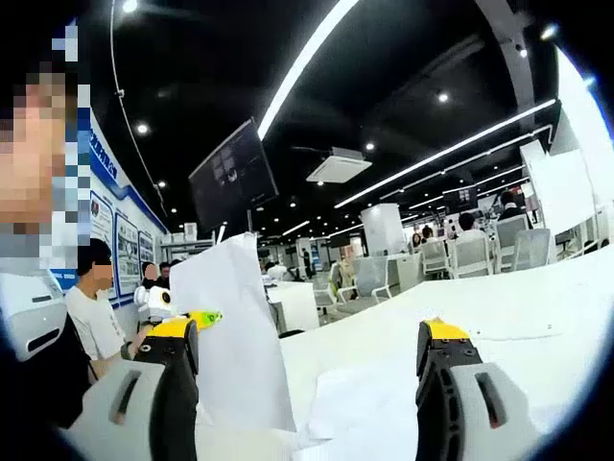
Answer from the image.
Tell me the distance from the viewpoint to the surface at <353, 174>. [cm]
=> 370 centimeters.
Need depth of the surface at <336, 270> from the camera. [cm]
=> 270 centimeters.
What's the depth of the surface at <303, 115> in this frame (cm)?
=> 246 centimeters.
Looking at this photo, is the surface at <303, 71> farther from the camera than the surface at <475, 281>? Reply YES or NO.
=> YES.
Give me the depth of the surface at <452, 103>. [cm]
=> 204 centimeters.
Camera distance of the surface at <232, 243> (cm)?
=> 31 centimeters.
